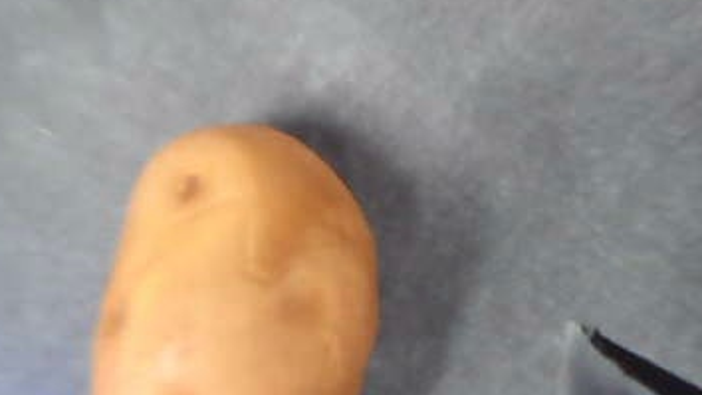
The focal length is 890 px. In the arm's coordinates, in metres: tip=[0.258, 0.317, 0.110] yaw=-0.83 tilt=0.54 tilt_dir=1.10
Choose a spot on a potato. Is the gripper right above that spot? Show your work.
Potato: pixel (234, 332)
Where the gripper would land: (321, 331)
Error right in the picture ≈ -0.016 m
Error up in the picture ≈ 0.000 m
Picture right, in the arm's axes = (cos(yaw), sin(yaw)) = (cos(-0.83), sin(-0.83)) = (0.675, -0.738)
Picture up, in the arm's axes = (-sin(yaw), cos(yaw)) = (0.738, 0.675)
Move = error right · picture right + error up · picture up = -0.016 · (0.675, -0.738) + 0.000 · (0.738, 0.675) = (-0.011, 0.012) m
New position = tip + move = (0.258, 0.317) + (-0.011, 0.012) = (0.247, 0.329) m
Distance to move = √((-0.011)² + 0.012²) = 0.016 m
Lined up (within 0.02 m)? 0.016 < 0.02, so yes
